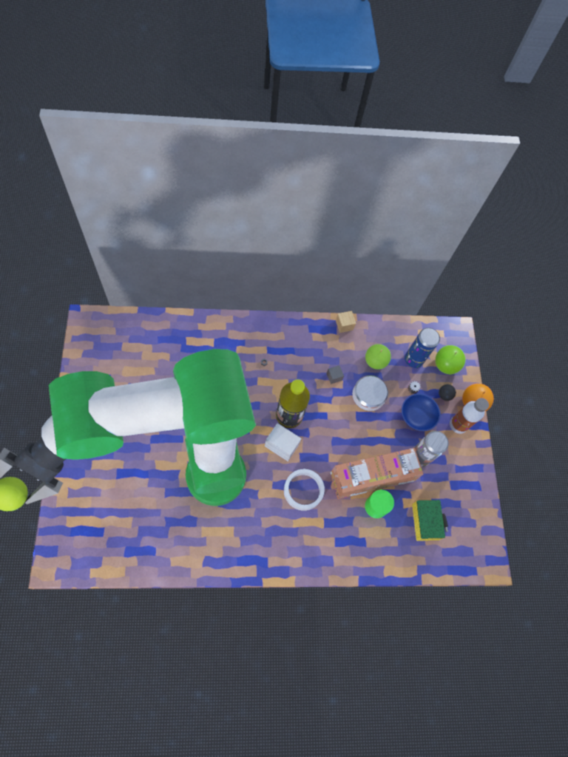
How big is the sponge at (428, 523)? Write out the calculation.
Real size ≈ 8.9 cm
Endpoints: (426, 500), (431, 540)
Size in the image = √((431 − 426)² + (540 − 500)²) = 40 px
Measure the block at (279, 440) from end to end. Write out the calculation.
Real size ≈ 6.9 cm
Endpoints: (269, 433), (294, 450)
Size in the image = √((294 − 269)² + (450 − 433)²) = 30 px
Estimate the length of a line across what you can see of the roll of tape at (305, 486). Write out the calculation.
Real size ≈ 9.4 cm
Endpoints: (295, 507), (313, 471)
Size in the image = √((313 − 295)² + (507 − 471)²) = 40 px
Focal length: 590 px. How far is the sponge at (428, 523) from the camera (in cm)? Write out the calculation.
Distance from the camera = focal length × real size / size in the image = 590 × 8.9 / 40 = 131.3 cm
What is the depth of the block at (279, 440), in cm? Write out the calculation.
Distance from the camera = focal length × real size / size in the image = 590 × 6.9 / 30 = 135.7 cm
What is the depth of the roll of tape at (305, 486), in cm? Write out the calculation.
Distance from the camera = focal length × real size / size in the image = 590 × 9.4 / 40 = 138.7 cm
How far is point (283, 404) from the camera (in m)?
1.331
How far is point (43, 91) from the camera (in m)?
2.758
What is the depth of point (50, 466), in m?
1.020
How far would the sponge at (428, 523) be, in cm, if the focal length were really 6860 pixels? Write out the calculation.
Distance from the camera = focal length × real size / size in the image = 6860 × 8.9 / 40 = 1526.3 cm
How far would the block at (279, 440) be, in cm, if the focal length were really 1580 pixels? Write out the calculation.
Distance from the camera = focal length × real size / size in the image = 1580 × 6.9 / 30 = 363.4 cm
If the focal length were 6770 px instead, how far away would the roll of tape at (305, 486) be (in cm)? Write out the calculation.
Distance from the camera = focal length × real size / size in the image = 6770 × 9.4 / 40 = 1591.0 cm
